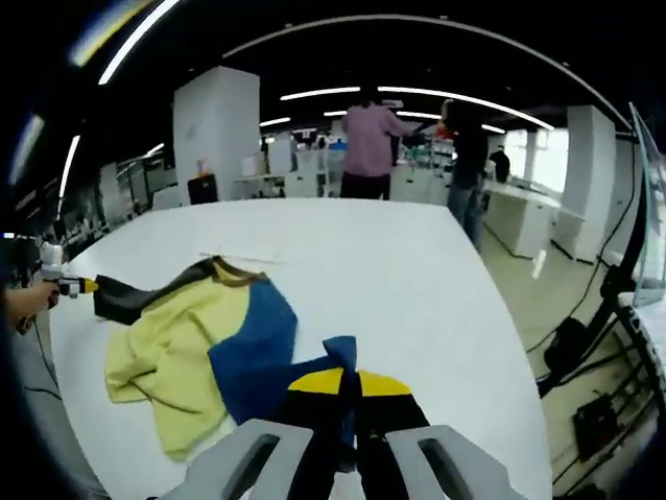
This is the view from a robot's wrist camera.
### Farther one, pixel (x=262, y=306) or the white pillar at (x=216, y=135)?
The white pillar at (x=216, y=135)

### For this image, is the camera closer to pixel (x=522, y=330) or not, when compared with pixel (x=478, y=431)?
Nope

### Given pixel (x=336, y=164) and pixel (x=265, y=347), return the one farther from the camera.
Pixel (x=336, y=164)

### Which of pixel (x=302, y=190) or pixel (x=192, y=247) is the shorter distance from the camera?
Pixel (x=192, y=247)

